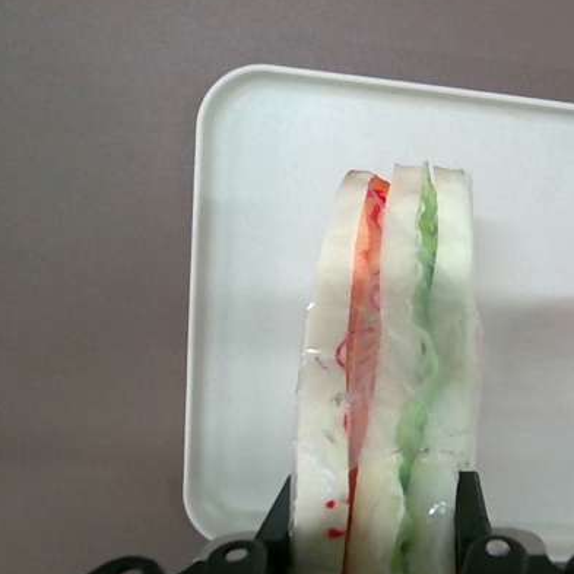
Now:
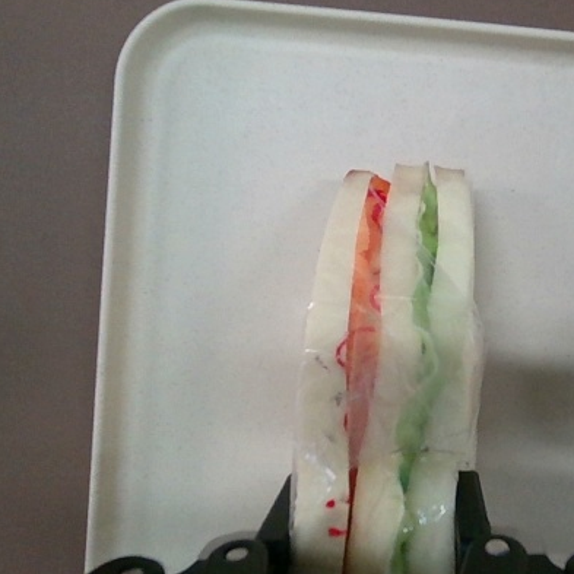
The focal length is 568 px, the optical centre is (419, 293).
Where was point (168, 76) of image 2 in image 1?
[233, 120]
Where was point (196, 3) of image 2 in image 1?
[256, 69]
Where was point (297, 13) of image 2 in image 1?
[335, 77]
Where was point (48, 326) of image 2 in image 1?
[140, 311]
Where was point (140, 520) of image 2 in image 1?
[218, 453]
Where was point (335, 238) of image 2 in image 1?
moved
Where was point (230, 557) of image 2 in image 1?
on the gripper
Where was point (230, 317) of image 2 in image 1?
[283, 303]
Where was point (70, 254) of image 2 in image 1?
[156, 257]
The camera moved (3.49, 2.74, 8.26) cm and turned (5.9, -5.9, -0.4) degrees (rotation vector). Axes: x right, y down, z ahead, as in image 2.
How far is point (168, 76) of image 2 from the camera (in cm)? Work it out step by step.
Same point in image 1: (233, 120)
Lens distortion: small
Without the rotation = (233, 120) rotated by (-5.9, 5.9, 0.4) degrees = (301, 185)
Disparity in x = 301 − 168 = 133 px
Pixels from centre = 301 − 419 = -118 px
Depth = (focal length × move right − pixels from centre × move ahead) ÷ disparity = (568 × 3.49 − (-118) × 8.26) ÷ 133 = (1982.32 − (-974.68)) ÷ 133 = 2957 ÷ 133 = 22.2 cm
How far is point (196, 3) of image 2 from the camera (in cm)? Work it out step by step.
Same point in image 1: (256, 69)
Lens distortion: small
Without the rotation = (256, 69) rotated by (-5.9, 5.9, 0.4) degrees = (323, 138)
Disparity in y = 138 − 3 = 135 px
Pixels from centre = 138 − 293 = -155 px
Depth = (focal length × move down − pixels from centre × move ahead) ÷ disparity = (568 × 2.74 − (-155) × 8.26) ÷ 135 = (1556.32 − (-1280.3)) ÷ 135 = 2836.62 ÷ 135 = 21.0 cm
